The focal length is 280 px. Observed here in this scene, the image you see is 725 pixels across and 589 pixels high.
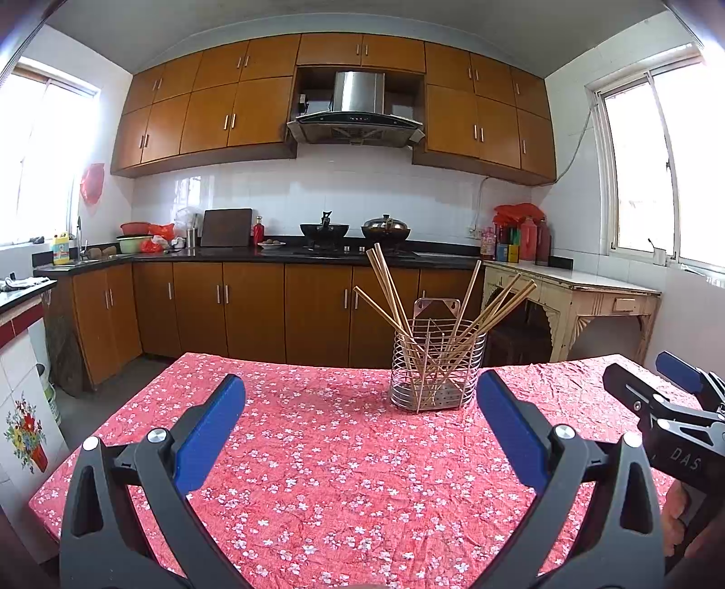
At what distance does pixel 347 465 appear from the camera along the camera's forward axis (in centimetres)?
28.2

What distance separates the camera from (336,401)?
419mm

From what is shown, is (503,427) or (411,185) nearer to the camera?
(503,427)

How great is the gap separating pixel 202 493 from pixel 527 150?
90.38 inches

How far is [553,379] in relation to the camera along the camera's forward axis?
48.0 centimetres

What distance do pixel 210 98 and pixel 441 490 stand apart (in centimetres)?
224.0

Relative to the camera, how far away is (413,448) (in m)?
0.315

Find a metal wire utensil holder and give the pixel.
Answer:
[436,373]

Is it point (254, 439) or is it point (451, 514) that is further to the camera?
point (254, 439)

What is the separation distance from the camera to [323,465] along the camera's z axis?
27.8 cm

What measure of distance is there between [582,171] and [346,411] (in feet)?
6.740

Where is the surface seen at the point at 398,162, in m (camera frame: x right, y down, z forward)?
(0.264, -0.970, 1.888)

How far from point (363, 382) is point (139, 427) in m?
0.384

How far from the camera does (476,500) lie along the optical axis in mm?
220

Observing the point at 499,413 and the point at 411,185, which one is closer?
the point at 499,413

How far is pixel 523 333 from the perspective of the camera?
1270mm

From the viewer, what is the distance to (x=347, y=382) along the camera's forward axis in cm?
47.8

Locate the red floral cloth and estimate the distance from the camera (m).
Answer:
(316, 475), 0.262 m

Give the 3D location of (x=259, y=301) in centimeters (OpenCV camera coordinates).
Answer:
(-56.6, 3.9, 148.1)
